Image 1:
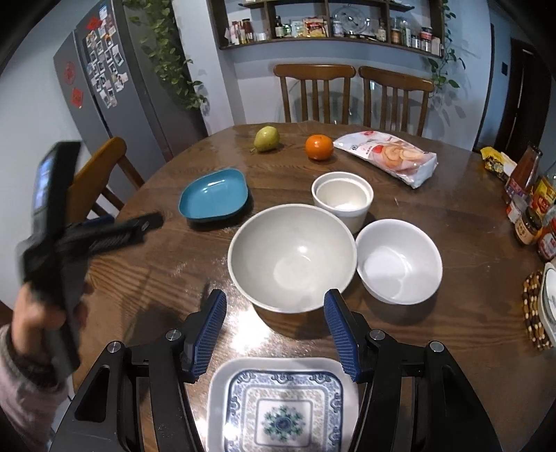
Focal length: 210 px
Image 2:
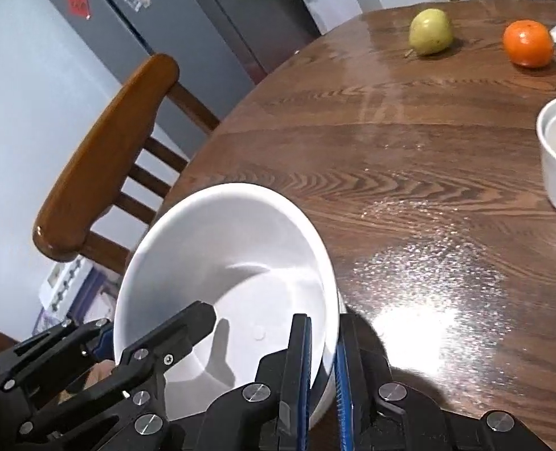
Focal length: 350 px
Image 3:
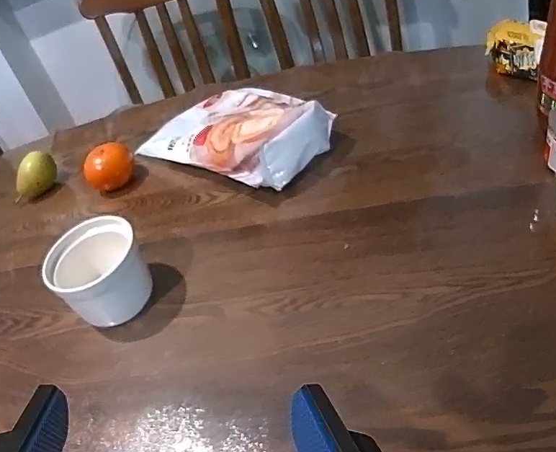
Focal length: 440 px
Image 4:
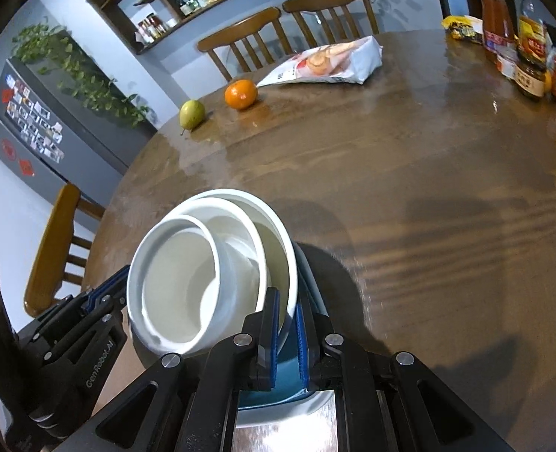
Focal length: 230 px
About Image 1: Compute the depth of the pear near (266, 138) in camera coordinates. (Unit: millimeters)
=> Maybe 449 mm.
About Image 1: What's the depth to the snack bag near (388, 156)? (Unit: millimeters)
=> Estimated at 353 mm.
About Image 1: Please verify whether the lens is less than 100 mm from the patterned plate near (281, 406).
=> No
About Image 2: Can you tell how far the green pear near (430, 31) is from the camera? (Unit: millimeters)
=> 348 mm, roughly.
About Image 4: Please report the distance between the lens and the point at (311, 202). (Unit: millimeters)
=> 217 mm, roughly.
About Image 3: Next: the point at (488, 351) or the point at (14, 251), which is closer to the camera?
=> The point at (488, 351).
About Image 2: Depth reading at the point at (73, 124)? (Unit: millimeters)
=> Its depth is about 1483 mm.
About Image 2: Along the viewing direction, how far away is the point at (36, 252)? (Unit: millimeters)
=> Estimated at 1449 mm.
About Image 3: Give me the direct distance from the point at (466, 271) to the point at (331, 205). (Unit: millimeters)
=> I'd say 139 mm.
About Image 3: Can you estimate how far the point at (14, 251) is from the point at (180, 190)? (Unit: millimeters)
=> Looks like 219 mm.
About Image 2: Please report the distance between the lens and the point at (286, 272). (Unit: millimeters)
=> It's 174 mm away.
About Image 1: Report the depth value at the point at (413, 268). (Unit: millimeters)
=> Close to 242 mm.
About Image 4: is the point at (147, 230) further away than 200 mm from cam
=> Yes
